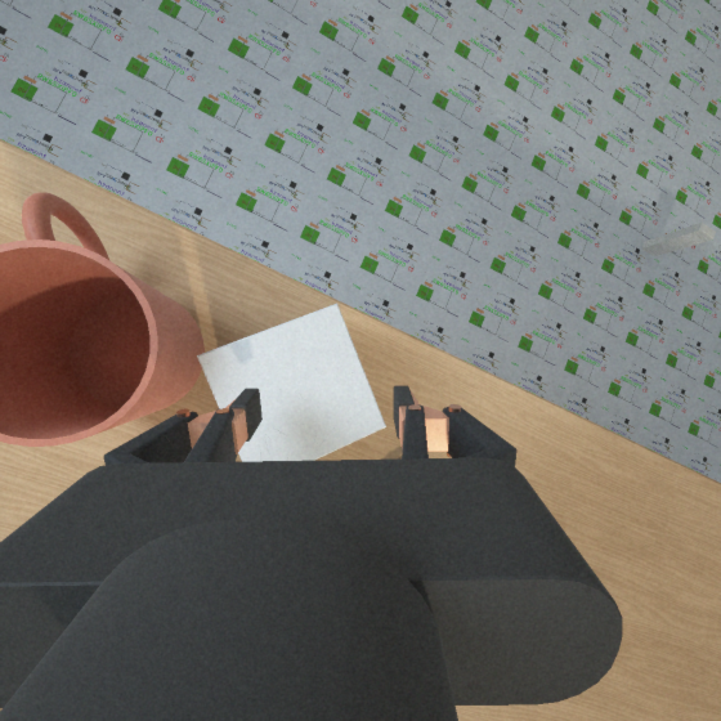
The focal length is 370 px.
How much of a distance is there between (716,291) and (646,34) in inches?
43.08

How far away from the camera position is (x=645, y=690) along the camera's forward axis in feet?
1.112

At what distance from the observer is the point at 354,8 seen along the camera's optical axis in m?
1.238

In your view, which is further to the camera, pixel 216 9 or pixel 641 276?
pixel 641 276

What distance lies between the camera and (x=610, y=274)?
4.760 feet

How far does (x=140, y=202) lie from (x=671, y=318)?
1.988m

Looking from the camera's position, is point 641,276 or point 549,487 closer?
point 549,487

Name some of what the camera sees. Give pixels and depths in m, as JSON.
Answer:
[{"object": "mug", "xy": [83, 336], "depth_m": 0.241}, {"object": "box", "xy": [298, 386], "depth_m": 0.196}]

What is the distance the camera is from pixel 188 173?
3.670ft

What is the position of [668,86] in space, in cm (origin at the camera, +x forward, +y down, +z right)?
(152.6, -113.0, 127.3)

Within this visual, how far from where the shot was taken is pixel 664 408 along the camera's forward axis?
1.500 metres

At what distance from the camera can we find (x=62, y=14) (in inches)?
41.38

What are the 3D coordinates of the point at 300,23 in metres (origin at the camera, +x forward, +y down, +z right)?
(1.198, -1.092, -0.194)

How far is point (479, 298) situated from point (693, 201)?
108.5cm

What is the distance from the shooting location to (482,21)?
4.403 feet

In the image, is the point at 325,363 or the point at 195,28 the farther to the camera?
the point at 195,28

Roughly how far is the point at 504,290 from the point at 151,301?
1353 mm

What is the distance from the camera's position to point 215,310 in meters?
0.262
